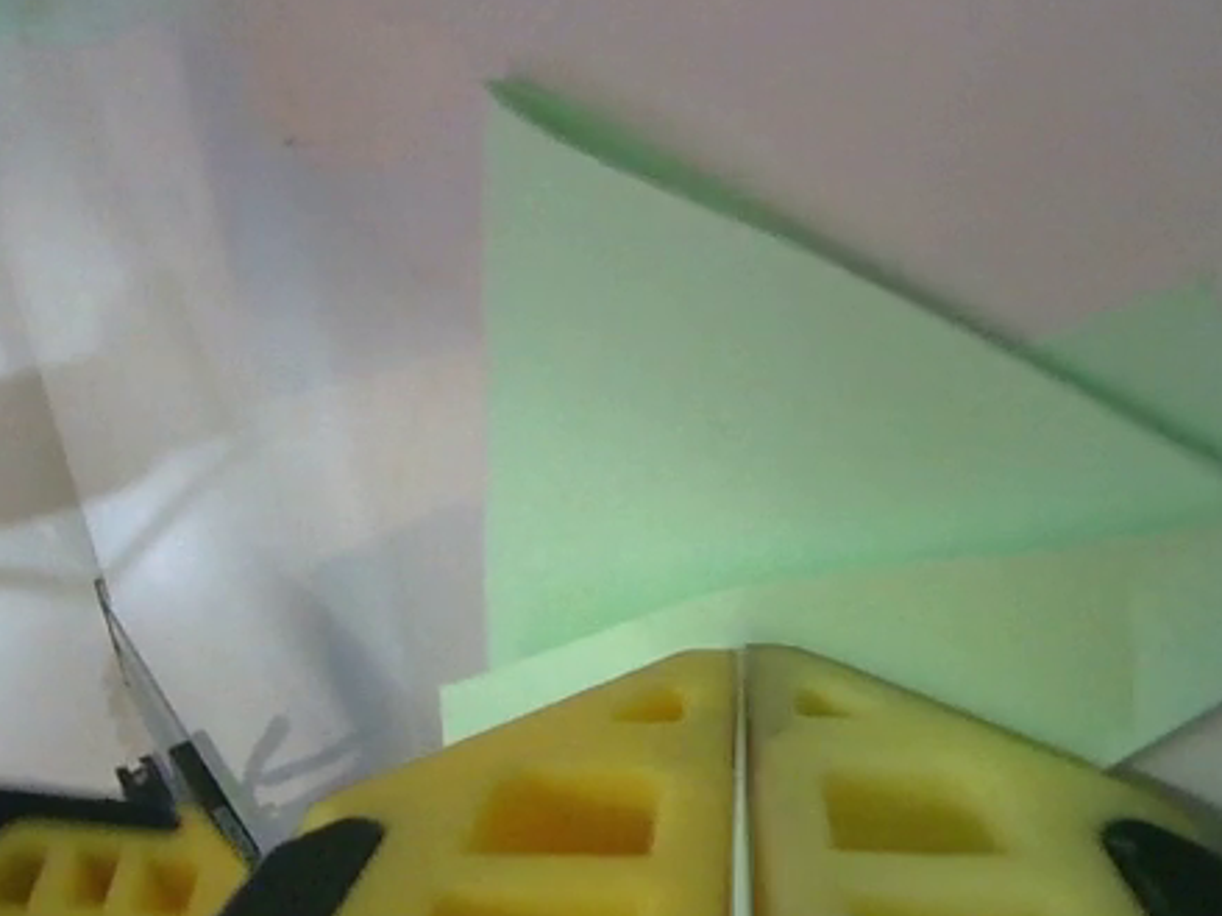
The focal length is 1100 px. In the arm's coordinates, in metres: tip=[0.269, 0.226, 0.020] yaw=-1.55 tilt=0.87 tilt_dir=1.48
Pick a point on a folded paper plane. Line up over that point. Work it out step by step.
Folded paper plane: at (761, 396)
Where the gripper would land: (804, 667)
Error right in the picture: about -0.005 m
Error up in the picture: about 0.025 m
Picture right, in the arm's axes = (cos(yaw), sin(yaw)) = (cos(-1.55), sin(-1.55)) = (0.021, -1.000)
Picture up, in the arm's axes = (-sin(yaw), cos(yaw)) = (1.000, 0.021)
Move = error right * picture right + error up * picture up = -0.005 * (0.021, -1.000) + 0.025 * (1.000, 0.021) = (0.025, 0.006) m
New position = tip + move = (0.269, 0.226) + (0.025, 0.006) = (0.294, 0.232) m
Distance to move = sqrt(0.025^2 + 0.006^2) = 0.026 m
Lined up already (within 0.02 m)? 0.026 >= 0.02, so no
